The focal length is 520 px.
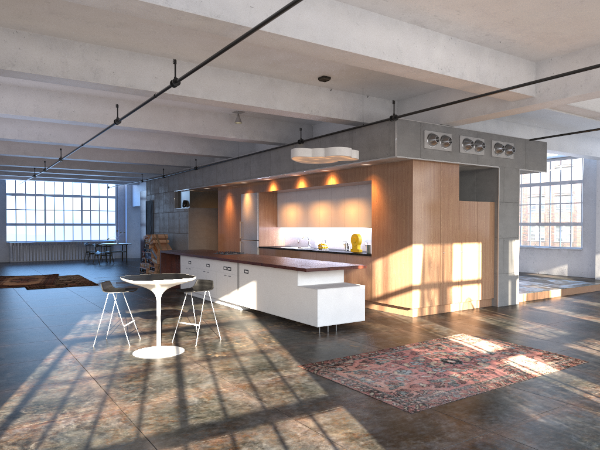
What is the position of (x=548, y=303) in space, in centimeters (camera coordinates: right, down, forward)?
(462, 137, 1059)

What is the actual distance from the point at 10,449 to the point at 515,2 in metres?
6.14

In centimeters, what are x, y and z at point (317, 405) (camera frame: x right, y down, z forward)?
(-4, 149, 458)

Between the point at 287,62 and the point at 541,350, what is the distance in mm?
5250

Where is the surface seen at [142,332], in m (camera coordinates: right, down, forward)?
(-2.67, 1.43, 7.70)

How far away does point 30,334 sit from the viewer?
7.57 m

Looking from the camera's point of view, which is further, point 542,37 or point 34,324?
point 34,324

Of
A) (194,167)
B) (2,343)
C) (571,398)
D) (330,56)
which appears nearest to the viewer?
(571,398)

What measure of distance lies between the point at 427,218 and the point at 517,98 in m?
2.45

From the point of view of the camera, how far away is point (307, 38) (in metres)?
5.29

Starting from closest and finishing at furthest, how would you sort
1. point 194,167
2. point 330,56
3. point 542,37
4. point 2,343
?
point 330,56 → point 542,37 → point 2,343 → point 194,167

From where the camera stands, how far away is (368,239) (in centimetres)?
1104

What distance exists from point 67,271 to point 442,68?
15.7m

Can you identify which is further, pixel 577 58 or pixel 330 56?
pixel 577 58

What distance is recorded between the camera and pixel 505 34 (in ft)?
21.3

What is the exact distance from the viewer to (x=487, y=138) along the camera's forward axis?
387 inches

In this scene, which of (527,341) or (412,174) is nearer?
(527,341)

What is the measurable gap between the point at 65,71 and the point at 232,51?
215 cm

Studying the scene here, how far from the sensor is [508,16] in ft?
19.3

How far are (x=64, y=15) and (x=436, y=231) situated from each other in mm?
6446

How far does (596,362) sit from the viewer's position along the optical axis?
599 cm

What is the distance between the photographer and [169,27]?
6227 millimetres

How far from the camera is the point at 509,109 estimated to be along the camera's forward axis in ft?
26.1
